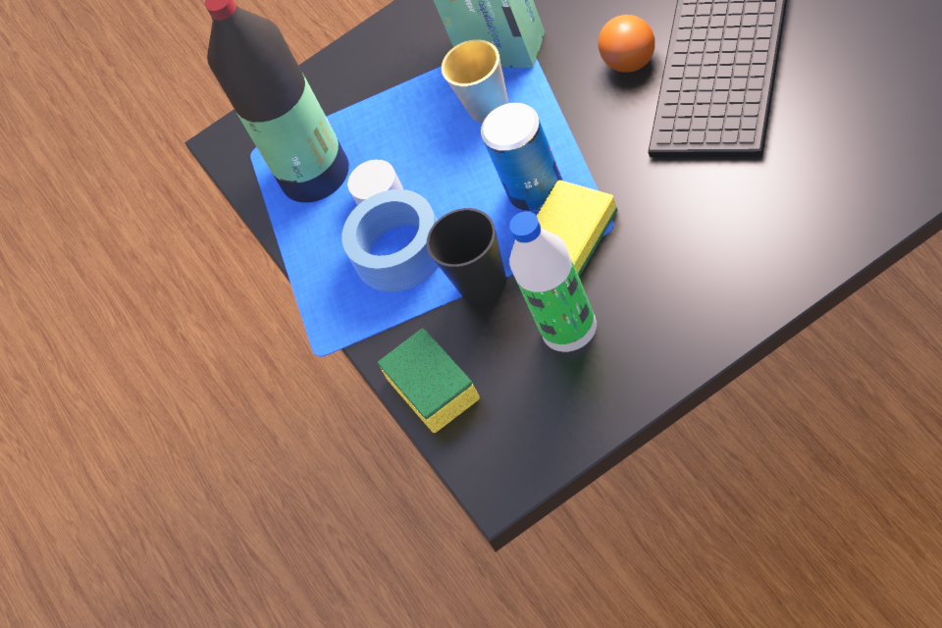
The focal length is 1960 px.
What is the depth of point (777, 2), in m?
2.291
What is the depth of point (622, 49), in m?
2.264
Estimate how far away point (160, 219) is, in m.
3.404
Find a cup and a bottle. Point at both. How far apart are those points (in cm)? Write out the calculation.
Cup: pixel (476, 77), depth ≈ 233.4 cm
Bottle: pixel (275, 102), depth ≈ 219.3 cm
Gap in the image plane ≈ 23.0 cm
Depth gap = 233.4 - 219.3 = 14.1 cm
Total distance = √(gap in the image plane² + depth gap²) = √(23.0² + 14.1²) = 27.0 cm
